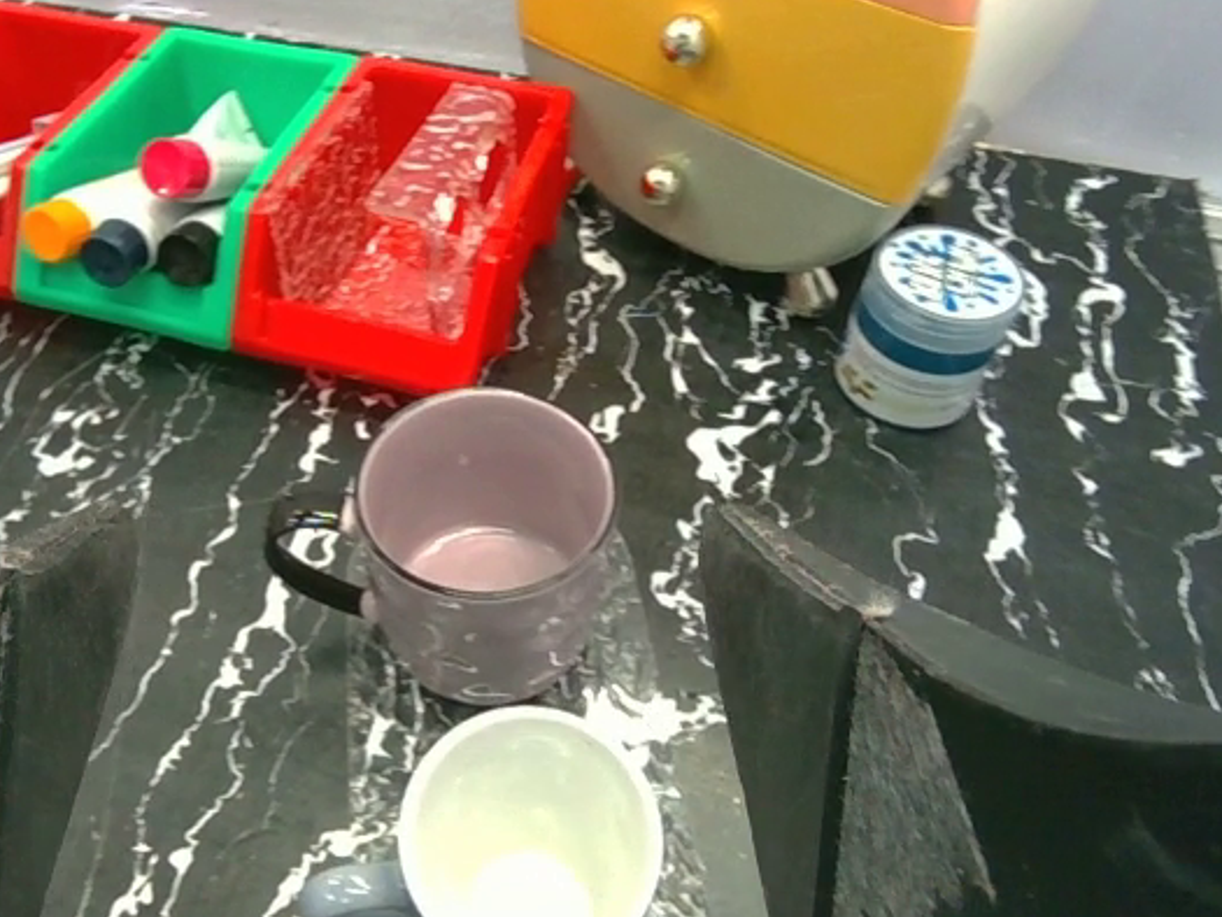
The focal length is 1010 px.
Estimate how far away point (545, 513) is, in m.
0.397
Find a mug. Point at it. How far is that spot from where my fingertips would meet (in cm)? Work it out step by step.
Where the fingertips would meet: at (411, 528), depth ~ 14.9 cm
Mug: at (473, 515), depth ~ 41.4 cm
Forward = object depth - fingertip depth = 41.4 - 14.9 = 26.5 cm
Right of the fingertips ~ 1.1 cm
Down from the fingertips ~ 2.6 cm
Total distance = sqrt(forward**2 + right**2 + down**2) = sqrt(26.5**2 + 1.1**2 + 2.6**2) = 26.6 cm
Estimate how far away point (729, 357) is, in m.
0.501
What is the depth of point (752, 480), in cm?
45.0
